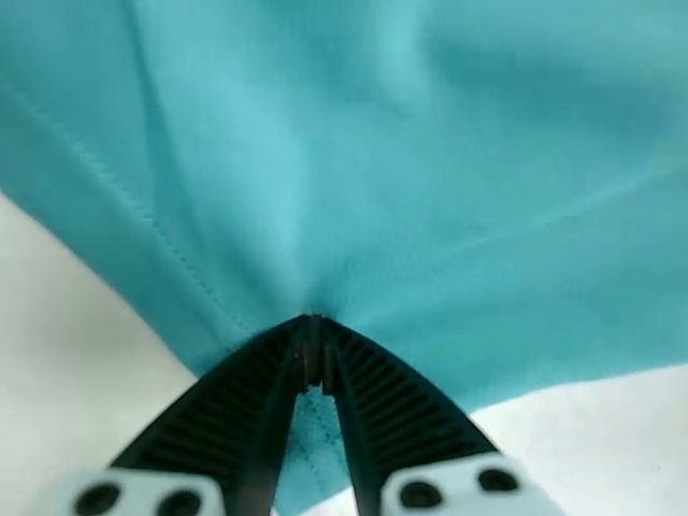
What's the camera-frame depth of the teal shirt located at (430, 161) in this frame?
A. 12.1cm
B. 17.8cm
A
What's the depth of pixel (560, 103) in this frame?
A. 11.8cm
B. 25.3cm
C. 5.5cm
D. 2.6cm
A
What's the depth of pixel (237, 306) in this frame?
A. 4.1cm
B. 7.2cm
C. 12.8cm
C
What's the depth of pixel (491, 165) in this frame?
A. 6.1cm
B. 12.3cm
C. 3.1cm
B
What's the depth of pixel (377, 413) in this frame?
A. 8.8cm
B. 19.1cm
A
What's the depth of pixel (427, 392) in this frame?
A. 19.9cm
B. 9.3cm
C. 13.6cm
B
